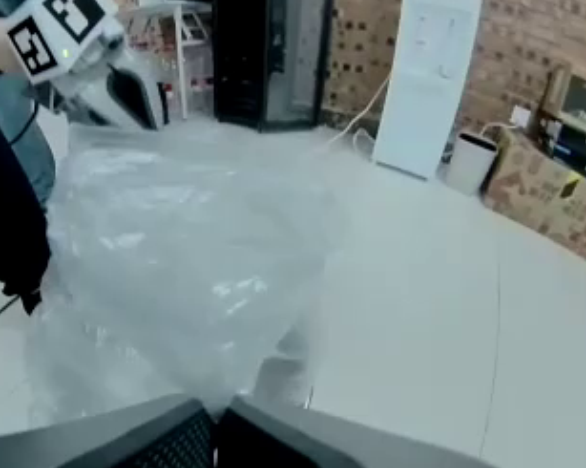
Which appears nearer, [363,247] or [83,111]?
[83,111]

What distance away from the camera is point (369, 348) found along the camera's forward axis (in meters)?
0.605

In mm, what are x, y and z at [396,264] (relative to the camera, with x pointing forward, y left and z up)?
(841, -300, -85)

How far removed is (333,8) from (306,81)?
43.0 cm

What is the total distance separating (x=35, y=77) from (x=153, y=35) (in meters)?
2.281

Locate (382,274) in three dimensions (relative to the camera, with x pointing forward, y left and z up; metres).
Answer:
(0.798, -0.248, -0.107)

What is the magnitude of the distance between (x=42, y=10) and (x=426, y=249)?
1015mm

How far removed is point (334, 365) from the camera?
1.840 ft

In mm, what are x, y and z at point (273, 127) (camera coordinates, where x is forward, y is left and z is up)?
(1628, 94, 617)

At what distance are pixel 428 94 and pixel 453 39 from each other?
0.795 feet

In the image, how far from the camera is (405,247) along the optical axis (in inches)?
35.87

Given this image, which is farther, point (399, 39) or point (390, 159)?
point (390, 159)

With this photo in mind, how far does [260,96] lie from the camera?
1.536 metres

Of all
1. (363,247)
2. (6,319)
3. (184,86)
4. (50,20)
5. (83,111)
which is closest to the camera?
(50,20)

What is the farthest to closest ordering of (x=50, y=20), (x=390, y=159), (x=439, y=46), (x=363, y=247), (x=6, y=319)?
(x=390, y=159), (x=439, y=46), (x=363, y=247), (x=6, y=319), (x=50, y=20)

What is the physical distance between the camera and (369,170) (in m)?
1.335

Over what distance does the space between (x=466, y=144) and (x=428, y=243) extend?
0.595 metres

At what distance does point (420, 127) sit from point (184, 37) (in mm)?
1423

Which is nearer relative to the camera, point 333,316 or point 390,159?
point 333,316

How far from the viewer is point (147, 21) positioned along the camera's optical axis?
174.9 centimetres

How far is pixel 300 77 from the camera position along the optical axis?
1.576 meters

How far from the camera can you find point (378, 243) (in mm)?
906

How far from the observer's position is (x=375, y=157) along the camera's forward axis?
1.408m
